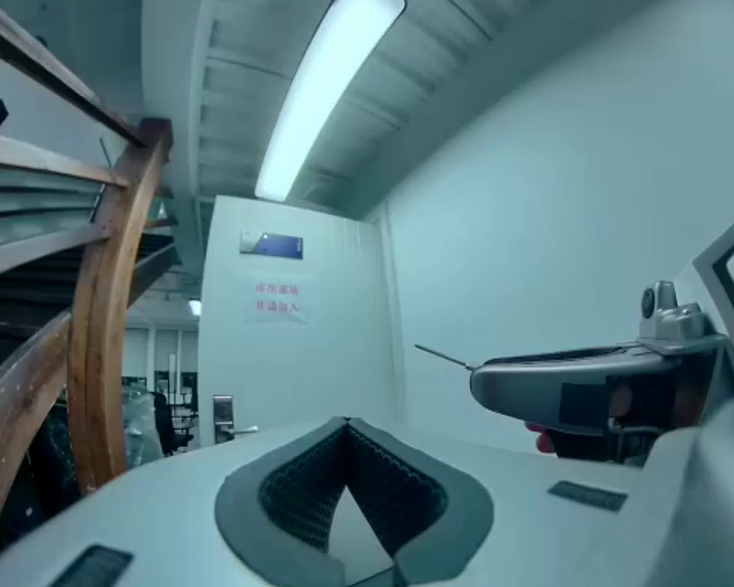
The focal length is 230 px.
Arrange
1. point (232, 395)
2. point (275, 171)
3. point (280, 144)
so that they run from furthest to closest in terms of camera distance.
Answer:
point (275, 171), point (280, 144), point (232, 395)

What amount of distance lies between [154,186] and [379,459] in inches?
49.24

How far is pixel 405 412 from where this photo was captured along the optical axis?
1007 mm

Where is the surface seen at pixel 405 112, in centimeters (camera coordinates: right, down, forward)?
(23.9, -105.1, 116.0)

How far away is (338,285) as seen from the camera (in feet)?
3.497

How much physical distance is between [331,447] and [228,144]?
5.474 feet

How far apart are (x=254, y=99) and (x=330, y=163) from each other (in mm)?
634

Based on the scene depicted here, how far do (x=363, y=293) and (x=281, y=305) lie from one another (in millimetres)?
407

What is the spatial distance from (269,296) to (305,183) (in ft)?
3.503

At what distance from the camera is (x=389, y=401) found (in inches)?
41.21

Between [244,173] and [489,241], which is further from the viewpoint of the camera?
[244,173]

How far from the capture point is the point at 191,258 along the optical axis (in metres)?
1.978

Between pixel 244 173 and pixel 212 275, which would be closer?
pixel 212 275

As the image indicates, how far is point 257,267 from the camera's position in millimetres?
891

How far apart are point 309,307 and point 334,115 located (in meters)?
1.062

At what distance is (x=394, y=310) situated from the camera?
1.139m

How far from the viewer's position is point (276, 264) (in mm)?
939

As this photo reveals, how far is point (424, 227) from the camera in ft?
3.443

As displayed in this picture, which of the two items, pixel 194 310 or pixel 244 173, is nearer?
pixel 244 173

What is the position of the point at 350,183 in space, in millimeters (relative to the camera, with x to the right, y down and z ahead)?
(-113, -812, 1621)

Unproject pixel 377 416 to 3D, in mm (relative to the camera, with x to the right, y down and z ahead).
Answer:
(58, 575, 992)

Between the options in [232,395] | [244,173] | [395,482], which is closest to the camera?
[395,482]

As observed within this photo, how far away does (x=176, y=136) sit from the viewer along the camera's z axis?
0.796m
